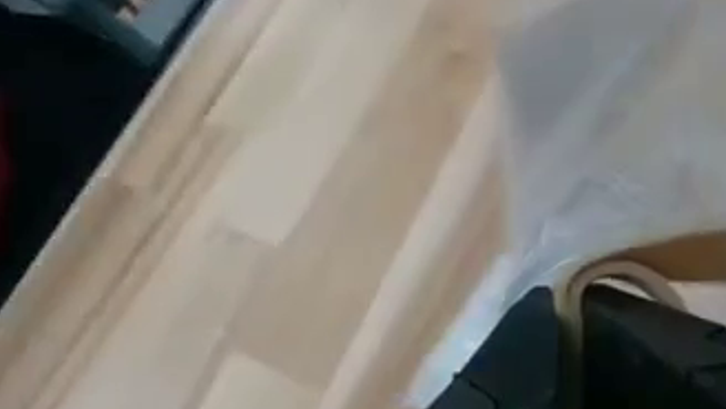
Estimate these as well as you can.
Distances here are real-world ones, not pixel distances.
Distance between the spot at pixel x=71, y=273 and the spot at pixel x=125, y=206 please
Around 3.4 centimeters
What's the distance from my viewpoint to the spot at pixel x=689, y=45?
Around 19.2 centimeters
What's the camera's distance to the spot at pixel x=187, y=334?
Around 25.5 centimeters
